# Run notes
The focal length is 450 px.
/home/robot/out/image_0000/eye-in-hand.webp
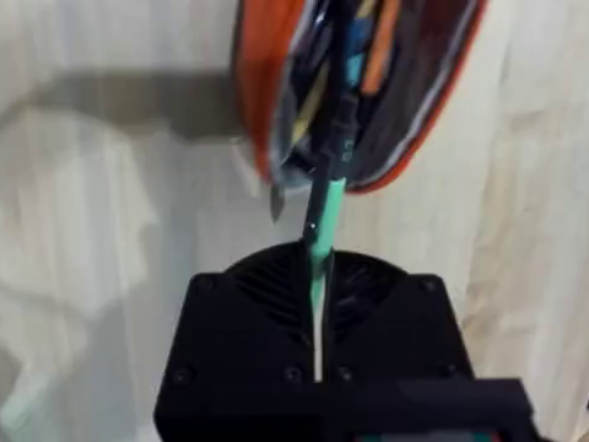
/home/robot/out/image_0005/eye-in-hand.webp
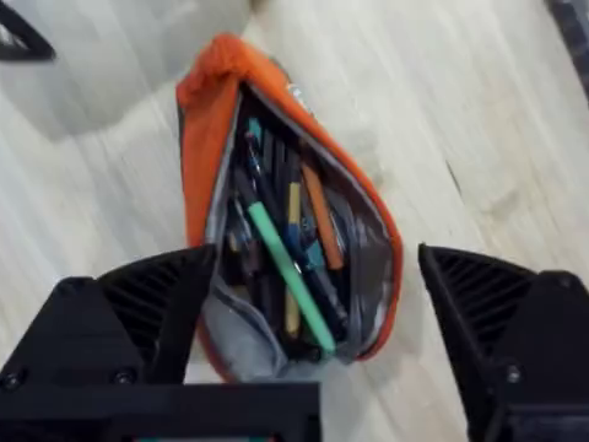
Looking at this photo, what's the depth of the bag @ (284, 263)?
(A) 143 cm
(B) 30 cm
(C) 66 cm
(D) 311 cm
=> B
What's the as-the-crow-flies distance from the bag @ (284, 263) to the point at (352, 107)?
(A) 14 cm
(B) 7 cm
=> A
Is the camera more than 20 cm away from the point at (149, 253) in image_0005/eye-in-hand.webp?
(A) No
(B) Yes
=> B
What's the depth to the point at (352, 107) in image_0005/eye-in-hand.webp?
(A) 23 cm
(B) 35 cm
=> B
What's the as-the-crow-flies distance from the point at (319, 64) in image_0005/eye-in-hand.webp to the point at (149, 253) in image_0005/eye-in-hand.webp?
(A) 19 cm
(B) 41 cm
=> A
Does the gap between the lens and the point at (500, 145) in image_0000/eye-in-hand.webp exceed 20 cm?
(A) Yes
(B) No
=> A
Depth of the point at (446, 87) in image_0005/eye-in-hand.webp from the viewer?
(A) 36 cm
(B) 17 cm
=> A
